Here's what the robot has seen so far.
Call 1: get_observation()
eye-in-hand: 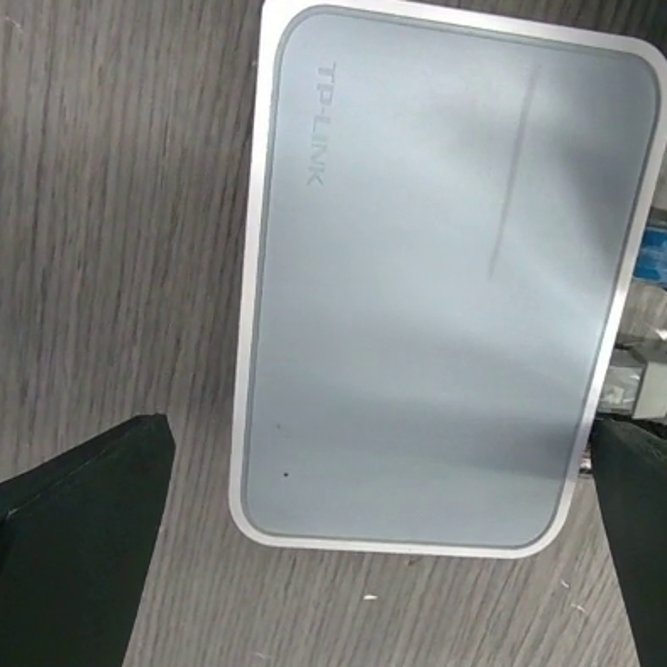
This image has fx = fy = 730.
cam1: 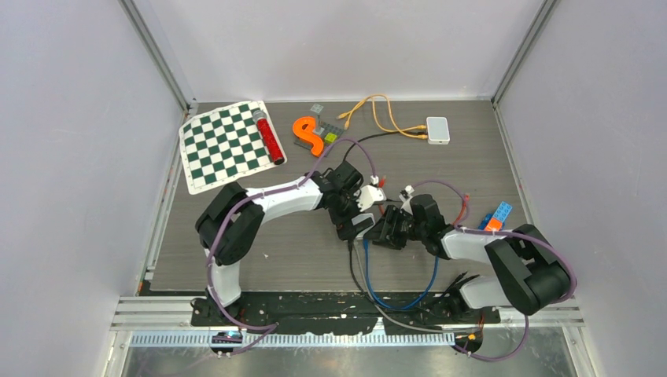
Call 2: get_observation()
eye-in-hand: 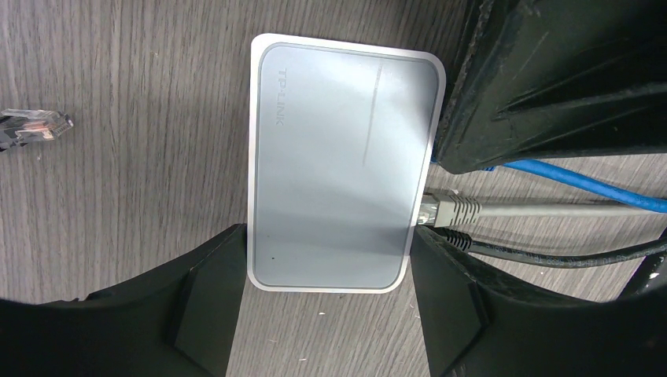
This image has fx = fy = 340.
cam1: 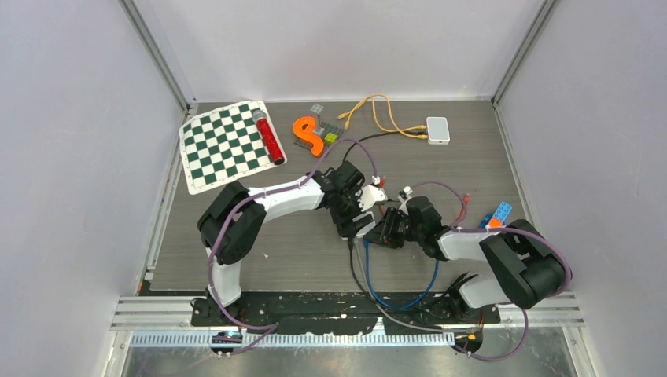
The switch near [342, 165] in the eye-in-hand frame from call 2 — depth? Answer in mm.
Approx. 129 mm
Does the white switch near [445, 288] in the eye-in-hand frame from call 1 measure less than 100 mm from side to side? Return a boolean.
True
